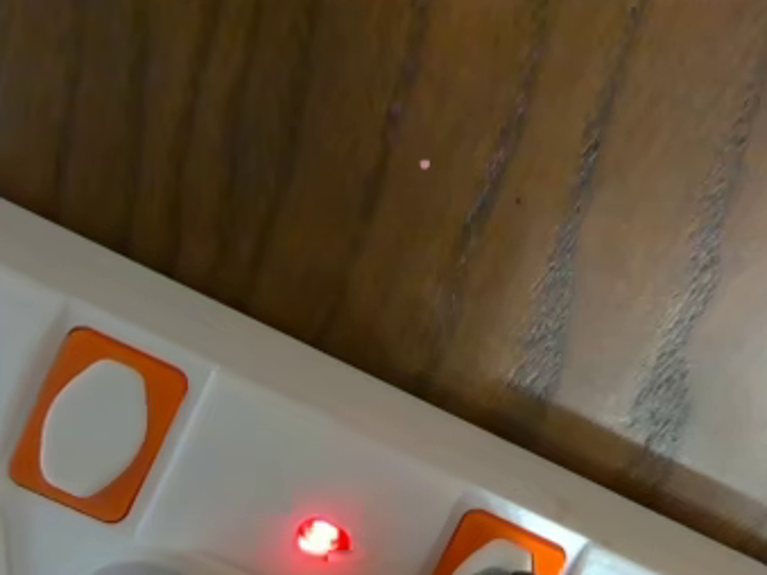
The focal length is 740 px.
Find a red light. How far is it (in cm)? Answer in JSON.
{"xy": [324, 539], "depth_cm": 9.4}
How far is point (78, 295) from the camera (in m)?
0.089
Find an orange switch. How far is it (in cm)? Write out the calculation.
Pixel: (114, 390)
Edges: (61, 504), (132, 350)
Size in pixels = √((132 − 61)² + (504 − 350)²) = 170 px
Actual size ≈ 2.1 cm
Depth = focal length × actual size ÷ size in pixels = 740 × 2.1 ÷ 170 = 9.1 cm
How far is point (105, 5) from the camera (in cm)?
9.0
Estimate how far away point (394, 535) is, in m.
0.095
